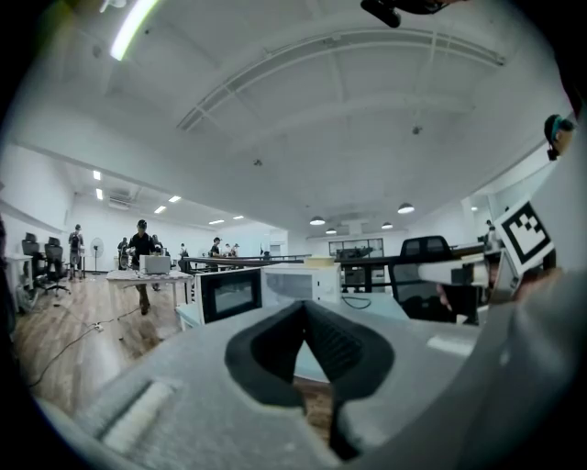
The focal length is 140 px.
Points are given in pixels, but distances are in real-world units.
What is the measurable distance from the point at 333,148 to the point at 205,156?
116.64 inches

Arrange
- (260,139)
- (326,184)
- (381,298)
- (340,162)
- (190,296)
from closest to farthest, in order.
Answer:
(381,298), (190,296), (260,139), (340,162), (326,184)

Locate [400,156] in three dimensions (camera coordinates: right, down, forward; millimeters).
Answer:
(2720, -2076, 2934)

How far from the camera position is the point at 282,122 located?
2.360 m

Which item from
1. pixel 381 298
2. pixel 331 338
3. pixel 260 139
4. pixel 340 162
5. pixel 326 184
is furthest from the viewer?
pixel 326 184

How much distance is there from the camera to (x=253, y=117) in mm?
2179

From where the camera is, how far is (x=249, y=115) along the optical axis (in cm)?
210.7

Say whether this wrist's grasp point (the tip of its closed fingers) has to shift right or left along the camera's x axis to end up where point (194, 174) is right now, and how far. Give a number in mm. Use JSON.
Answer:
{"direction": "left", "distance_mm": 2161}

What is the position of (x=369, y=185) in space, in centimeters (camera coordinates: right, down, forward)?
(239.0, -163.2, 428.0)

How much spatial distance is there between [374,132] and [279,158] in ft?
7.828

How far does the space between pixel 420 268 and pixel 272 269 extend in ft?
3.332

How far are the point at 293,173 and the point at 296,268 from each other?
370.4 centimetres

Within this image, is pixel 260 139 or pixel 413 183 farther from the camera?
pixel 413 183

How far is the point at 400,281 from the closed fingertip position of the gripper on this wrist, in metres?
1.079

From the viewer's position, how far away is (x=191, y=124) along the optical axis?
1.860 meters

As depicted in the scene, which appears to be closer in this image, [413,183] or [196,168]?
[196,168]

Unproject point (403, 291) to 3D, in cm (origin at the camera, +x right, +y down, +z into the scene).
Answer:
(74.1, 41.2, 80.6)

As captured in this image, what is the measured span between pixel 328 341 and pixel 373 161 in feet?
14.213

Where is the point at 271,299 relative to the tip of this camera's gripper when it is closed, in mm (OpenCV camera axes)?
(-189, 390, 756)

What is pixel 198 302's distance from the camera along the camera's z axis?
0.459 m

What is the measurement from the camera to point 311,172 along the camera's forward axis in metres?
3.854

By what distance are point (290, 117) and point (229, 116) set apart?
3.916ft

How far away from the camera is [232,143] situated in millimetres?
2694

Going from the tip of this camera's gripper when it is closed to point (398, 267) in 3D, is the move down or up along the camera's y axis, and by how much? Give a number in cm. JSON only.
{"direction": "down", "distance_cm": 20.1}

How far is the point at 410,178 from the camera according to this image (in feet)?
11.778

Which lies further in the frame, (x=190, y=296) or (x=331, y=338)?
(x=190, y=296)

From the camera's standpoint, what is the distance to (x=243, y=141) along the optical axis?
2.698m
